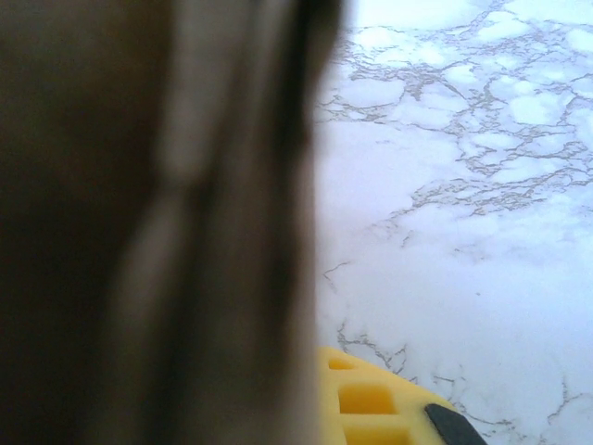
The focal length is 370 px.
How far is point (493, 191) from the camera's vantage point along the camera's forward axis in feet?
0.619

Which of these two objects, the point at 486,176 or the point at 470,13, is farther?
the point at 470,13

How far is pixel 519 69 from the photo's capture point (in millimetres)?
225

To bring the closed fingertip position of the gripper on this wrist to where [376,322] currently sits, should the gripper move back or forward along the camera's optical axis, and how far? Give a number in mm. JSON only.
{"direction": "forward", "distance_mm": 70}

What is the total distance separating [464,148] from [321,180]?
8.2 cm

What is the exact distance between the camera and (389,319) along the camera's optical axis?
0.537 ft

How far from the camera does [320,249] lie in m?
0.180

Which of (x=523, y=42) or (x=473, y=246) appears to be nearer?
(x=473, y=246)

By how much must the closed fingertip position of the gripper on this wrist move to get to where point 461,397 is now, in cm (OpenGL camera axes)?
(6.7, -3.4, -5.5)

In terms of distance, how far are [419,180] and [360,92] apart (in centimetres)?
7.0

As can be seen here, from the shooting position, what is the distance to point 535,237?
6.94 inches

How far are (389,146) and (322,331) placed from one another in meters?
0.108

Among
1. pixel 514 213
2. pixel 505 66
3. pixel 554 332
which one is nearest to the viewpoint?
pixel 554 332

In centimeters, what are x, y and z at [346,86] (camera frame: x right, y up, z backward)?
(3.1, 8.6, -22.6)

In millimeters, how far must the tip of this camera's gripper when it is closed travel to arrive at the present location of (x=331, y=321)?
73

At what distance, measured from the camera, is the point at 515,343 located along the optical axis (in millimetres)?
156

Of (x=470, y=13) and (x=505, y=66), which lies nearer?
(x=505, y=66)

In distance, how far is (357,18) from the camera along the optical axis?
10.01 inches

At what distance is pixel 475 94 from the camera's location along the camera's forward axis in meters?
0.218

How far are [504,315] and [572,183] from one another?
8.5 centimetres

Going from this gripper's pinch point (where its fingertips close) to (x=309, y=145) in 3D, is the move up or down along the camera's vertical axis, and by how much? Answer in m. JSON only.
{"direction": "up", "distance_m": 0.082}

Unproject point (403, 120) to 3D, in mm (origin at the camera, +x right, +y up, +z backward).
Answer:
(63, 61, -212)

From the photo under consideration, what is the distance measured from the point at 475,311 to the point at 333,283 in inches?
2.56

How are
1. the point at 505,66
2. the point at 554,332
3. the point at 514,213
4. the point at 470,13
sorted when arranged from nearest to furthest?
1. the point at 554,332
2. the point at 514,213
3. the point at 505,66
4. the point at 470,13

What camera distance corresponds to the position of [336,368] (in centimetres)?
7.9

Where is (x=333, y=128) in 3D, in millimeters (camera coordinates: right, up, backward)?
(21, 57, -213)

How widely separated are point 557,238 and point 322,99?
0.146 m
